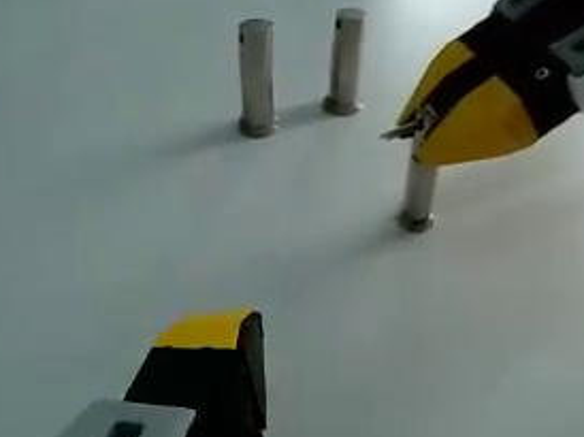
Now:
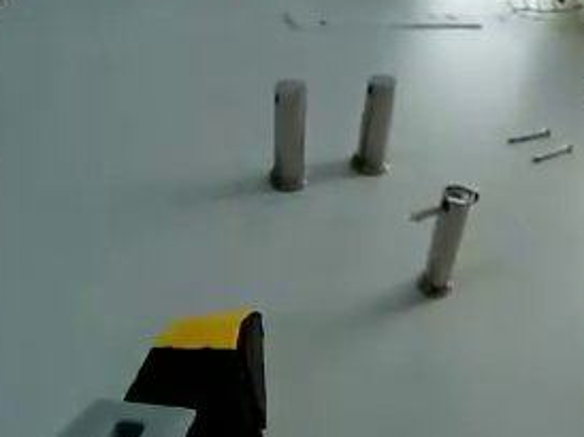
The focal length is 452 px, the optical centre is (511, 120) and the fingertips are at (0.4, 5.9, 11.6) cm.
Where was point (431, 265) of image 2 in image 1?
[410, 199]
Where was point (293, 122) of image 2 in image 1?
[260, 63]
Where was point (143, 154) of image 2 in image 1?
[111, 118]
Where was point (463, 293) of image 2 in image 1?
[445, 224]
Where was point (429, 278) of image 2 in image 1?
[409, 212]
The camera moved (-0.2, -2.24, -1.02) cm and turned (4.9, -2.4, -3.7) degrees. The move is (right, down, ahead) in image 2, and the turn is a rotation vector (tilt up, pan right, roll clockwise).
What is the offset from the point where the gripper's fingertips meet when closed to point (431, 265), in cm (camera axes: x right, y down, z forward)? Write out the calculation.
In image 1: (410, 199)
Lens distortion: too large to triangulate
Depth by eye: about 21.1 cm
Right of the camera: about -3.9 cm
Down from the camera: about 7.1 cm
From the fingertips = (right, down, depth) - fingertips = (-3.9, 7.1, 21.1) - (0.4, 5.9, 11.6) = (-4.3, 1.2, 9.5) cm
Is that point where the fingertips would close? no
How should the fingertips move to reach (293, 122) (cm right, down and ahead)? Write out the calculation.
In image 1: (260, 63)
Lens distortion: too large to triangulate
Depth by eye: about 23.3 cm
Right of the camera: about -12.3 cm
Down from the camera: about 0.1 cm
From the fingertips = (right, down, depth) - fingertips = (-12.3, 0.1, 23.3) - (0.4, 5.9, 11.6) = (-12.7, -5.8, 11.7) cm
Is that point where the fingertips would close? no
